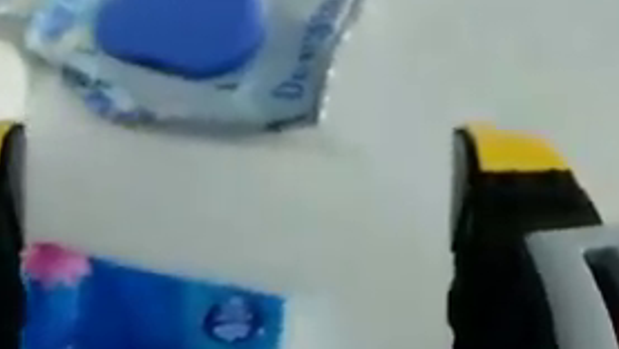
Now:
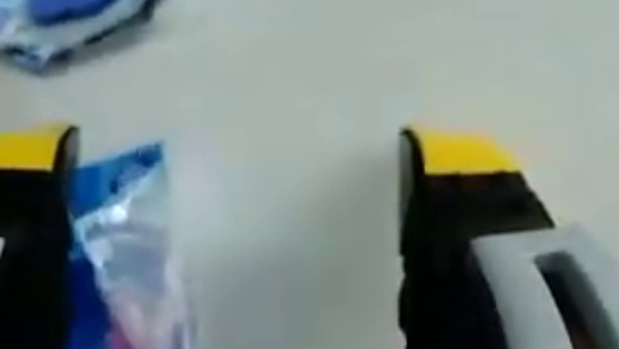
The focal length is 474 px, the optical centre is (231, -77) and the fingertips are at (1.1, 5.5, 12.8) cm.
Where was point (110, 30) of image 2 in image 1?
[223, 124]
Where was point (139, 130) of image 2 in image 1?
[252, 267]
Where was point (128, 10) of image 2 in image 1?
[251, 110]
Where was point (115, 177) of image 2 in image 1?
[211, 310]
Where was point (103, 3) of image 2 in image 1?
[209, 74]
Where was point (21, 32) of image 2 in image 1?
[84, 54]
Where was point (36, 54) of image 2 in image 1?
[106, 94]
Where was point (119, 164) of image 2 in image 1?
[217, 295]
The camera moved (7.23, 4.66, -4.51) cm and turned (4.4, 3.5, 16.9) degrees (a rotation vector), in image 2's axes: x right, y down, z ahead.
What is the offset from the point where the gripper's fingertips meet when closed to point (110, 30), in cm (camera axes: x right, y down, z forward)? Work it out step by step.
In image 1: (223, 124)
Lens distortion: large, but it has little effect on this depth
With the camera's turn undone = (223, 124) rotated by (-4.4, -3.5, -16.9) degrees = (260, 165)
Disparity in x = 260 - 110 = 150 px
Pixels from centre = 260 - 231 = 29 px
Depth = (focal length * move right - pixels from centre * move ahead) / disparity = (474 * 7.23 - 29 * (-4.51)) / 150 = (3427.02 - (-130.79)) / 150 = 3557.81 / 150 = 23.7 cm
Right of the camera ≈ -6.3 cm
Down from the camera ≈ 5.6 cm
Offset = (right, down, depth) - fingertips = (-6.3, 5.6, 23.7) - (1.1, 5.5, 12.8) = (-7.4, 0.1, 10.9) cm
Would the fingertips close on that exact spot? no
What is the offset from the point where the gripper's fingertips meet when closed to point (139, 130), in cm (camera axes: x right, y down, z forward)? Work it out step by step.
In image 1: (252, 267)
Lens distortion: too large to triangulate
Depth by eye ≈ 18.8 cm
Right of the camera ≈ -4.0 cm
Down from the camera ≈ 8.9 cm
Offset = (right, down, depth) - fingertips = (-4.0, 8.9, 18.8) - (1.1, 5.5, 12.8) = (-5.1, 3.4, 6.0) cm
Would the fingertips close on that exact spot? no
